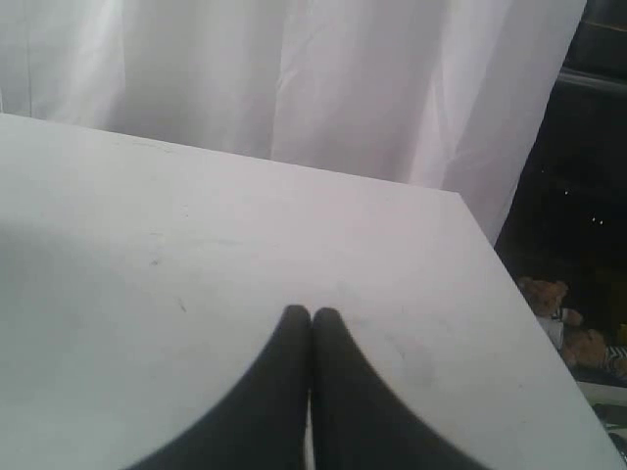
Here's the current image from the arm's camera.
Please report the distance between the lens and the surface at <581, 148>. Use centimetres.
141 cm
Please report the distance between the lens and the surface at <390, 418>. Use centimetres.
7 cm
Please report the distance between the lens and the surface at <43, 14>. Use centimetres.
74 cm
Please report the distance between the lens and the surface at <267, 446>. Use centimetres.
6 cm
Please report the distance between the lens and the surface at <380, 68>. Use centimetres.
75 cm
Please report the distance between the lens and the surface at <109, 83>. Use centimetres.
76 cm
